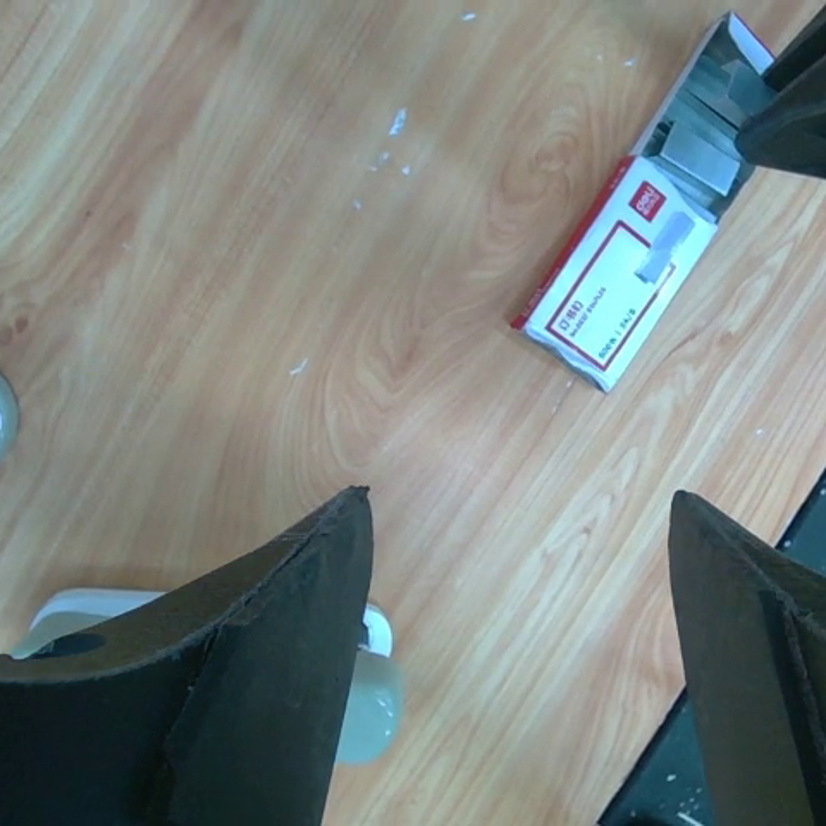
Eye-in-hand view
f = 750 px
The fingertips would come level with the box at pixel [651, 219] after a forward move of 12.2 cm.
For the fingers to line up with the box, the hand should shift 4.2 cm to the right.
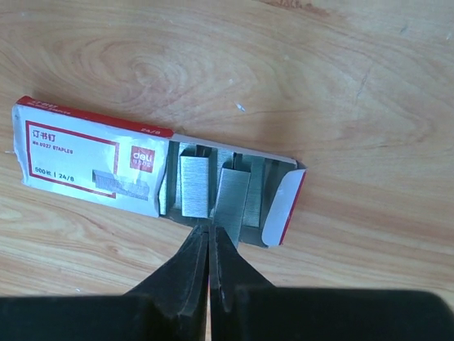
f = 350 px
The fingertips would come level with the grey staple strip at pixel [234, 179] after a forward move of 1.4 cm.
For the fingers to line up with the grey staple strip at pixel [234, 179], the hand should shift 1.6 cm to the right.
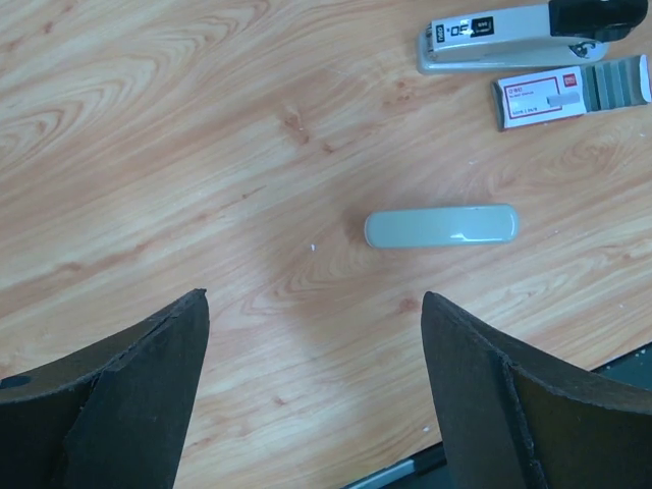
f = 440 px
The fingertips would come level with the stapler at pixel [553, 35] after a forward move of 22.8 cm.
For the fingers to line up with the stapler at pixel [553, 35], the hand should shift 16.6 cm to the right.
